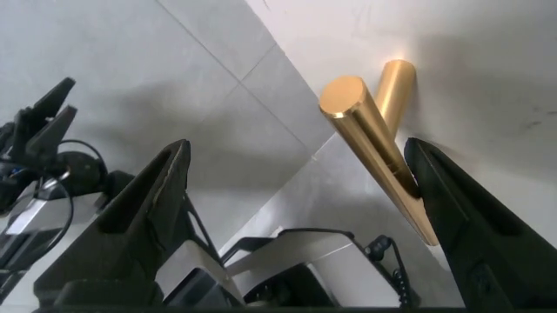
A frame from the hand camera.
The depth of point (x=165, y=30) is 528 mm.
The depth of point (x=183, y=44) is 555 mm.
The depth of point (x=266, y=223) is 963 mm.
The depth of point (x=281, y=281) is 574 mm.
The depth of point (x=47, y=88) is 508 mm.
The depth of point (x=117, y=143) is 627 mm.
